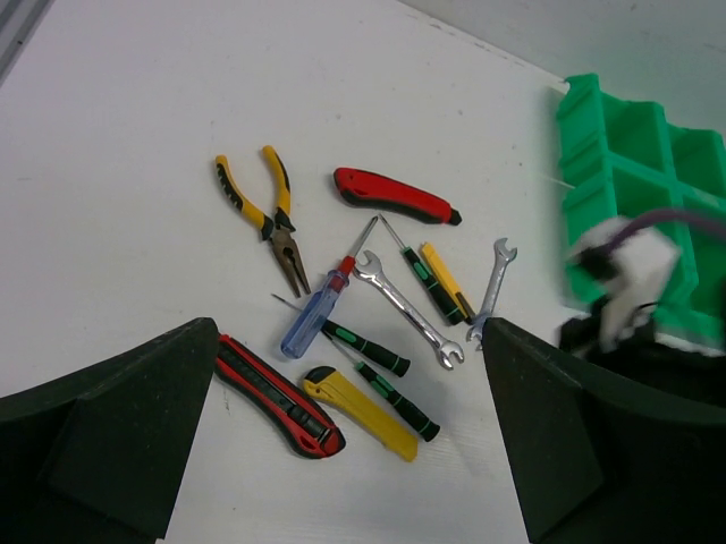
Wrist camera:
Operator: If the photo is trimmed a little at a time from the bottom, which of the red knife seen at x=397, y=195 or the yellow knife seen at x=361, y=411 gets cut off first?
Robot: The yellow knife.
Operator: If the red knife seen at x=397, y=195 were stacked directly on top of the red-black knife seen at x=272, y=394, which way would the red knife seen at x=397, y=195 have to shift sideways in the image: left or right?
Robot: Left.
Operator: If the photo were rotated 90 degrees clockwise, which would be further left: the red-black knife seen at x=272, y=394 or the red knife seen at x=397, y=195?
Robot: The red-black knife.
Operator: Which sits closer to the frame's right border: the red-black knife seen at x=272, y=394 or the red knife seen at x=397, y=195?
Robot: The red knife.
